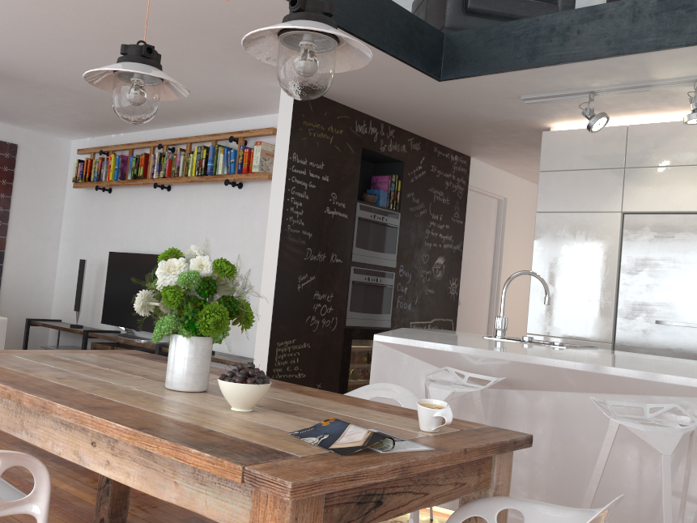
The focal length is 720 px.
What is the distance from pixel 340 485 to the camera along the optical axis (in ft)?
4.47

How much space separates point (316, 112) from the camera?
5.22 m

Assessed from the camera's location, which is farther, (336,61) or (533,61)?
(533,61)

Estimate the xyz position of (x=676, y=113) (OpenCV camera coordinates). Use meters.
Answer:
(2.23, -1.01, 4.91)

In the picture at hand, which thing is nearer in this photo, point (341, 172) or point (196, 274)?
point (196, 274)

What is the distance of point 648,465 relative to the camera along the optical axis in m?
3.00

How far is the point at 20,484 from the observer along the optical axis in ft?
11.4

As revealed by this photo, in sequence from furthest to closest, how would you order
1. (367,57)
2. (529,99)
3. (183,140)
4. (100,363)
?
1. (183,140)
2. (529,99)
3. (100,363)
4. (367,57)

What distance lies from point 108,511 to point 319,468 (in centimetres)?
197

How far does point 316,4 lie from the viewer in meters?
1.98

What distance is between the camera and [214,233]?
628 cm

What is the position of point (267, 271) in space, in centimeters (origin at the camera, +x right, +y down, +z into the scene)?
(-57, 7, 504)

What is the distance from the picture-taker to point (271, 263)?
5022mm

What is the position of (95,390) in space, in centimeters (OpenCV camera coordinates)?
(-71, 36, 202)

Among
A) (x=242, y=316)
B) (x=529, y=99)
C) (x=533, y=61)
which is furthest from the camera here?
(x=529, y=99)

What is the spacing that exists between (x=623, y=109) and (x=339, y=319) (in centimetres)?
252

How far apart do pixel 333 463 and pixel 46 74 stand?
488 cm

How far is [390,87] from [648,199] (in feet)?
6.29

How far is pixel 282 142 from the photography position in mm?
5066

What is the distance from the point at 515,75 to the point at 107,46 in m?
2.58

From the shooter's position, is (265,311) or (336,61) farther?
(265,311)

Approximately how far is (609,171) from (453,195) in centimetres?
183

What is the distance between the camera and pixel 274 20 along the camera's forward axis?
12.7ft
